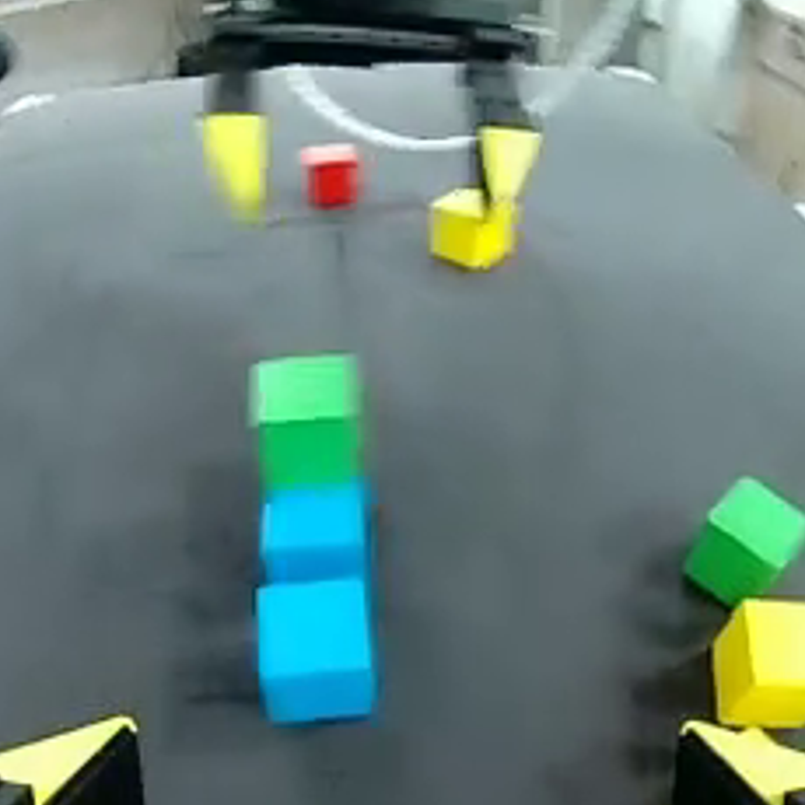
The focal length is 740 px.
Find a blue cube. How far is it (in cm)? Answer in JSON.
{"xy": [313, 624], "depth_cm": 20.4}
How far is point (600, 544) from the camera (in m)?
0.263
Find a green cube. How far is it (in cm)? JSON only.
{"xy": [757, 533], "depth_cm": 22.8}
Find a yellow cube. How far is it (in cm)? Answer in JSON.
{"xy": [778, 673], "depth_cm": 19.0}
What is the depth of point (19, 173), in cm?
51.6
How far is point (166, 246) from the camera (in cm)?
41.4
